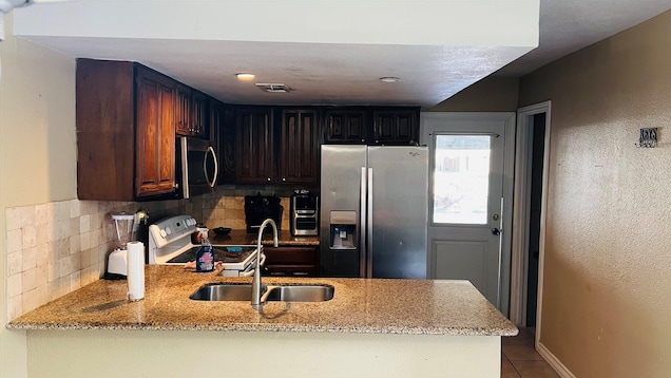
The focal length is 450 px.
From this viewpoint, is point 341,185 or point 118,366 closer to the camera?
point 118,366

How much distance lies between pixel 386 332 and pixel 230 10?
4.70ft

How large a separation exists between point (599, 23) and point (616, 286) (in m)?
1.55

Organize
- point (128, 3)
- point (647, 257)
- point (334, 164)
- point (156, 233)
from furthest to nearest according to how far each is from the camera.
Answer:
point (334, 164), point (156, 233), point (647, 257), point (128, 3)

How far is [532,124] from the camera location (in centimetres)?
425

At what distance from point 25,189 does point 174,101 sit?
1.09 metres

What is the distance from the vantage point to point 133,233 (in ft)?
8.92

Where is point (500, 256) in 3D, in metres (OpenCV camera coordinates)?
(1.63, 0.66, 4.44)

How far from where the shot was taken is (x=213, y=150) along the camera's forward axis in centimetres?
369

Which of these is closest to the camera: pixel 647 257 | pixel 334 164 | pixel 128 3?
pixel 128 3

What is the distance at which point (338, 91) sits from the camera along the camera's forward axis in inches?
125

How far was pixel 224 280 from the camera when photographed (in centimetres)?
246

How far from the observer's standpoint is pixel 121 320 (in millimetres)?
1820

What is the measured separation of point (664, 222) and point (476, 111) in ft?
7.41

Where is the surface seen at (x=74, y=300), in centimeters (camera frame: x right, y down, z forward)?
(-120, 51, 207)

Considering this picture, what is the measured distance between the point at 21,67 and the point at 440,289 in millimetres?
2159

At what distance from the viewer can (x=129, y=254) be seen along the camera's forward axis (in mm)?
2071

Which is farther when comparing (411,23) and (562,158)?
(562,158)

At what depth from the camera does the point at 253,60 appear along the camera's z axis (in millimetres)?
2183

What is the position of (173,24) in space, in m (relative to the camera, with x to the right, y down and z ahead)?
(-0.65, -0.66, 1.81)

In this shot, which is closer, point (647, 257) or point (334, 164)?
point (647, 257)

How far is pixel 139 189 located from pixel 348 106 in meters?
2.17

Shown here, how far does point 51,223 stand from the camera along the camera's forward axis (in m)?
2.03
